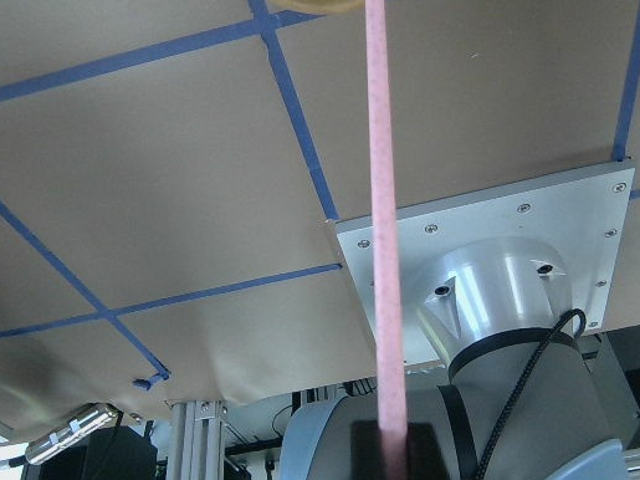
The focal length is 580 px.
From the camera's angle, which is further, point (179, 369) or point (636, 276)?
point (179, 369)

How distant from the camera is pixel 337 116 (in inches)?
16.17

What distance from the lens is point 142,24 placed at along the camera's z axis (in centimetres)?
35.2

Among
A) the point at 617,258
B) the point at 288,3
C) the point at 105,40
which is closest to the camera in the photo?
the point at 288,3

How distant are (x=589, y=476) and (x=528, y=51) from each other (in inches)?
11.63

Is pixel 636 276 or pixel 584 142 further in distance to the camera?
pixel 636 276

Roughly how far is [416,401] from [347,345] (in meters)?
0.190

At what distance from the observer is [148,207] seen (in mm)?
467

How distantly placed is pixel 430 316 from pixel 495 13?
0.273 m

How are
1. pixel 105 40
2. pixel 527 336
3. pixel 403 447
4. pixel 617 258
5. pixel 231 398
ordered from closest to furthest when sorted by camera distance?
pixel 403 447 < pixel 105 40 < pixel 527 336 < pixel 617 258 < pixel 231 398

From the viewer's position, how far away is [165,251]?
0.511m

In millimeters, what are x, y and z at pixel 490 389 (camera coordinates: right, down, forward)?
(136, 120, 456)

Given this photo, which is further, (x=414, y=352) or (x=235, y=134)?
(x=414, y=352)

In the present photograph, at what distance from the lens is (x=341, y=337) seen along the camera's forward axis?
2.092 ft

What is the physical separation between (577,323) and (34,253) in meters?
0.587

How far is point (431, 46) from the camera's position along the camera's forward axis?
14.71 inches

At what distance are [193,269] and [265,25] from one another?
24.9 cm

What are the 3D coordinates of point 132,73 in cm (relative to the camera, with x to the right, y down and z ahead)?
(-12.0, -10.6, 37.7)

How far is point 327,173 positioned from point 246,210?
7.6cm

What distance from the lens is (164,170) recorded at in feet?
1.444

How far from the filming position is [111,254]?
508 millimetres

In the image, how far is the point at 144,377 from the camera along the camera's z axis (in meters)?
0.673

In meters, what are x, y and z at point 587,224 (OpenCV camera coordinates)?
(0.238, -0.014, 0.504)
